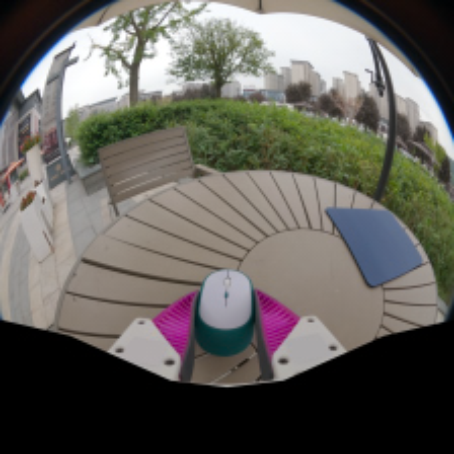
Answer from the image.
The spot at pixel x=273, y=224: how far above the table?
Relative to the table, the height of the spot at pixel x=273, y=224 is 0.0 cm.

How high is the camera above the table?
The camera is 19.1 cm above the table.

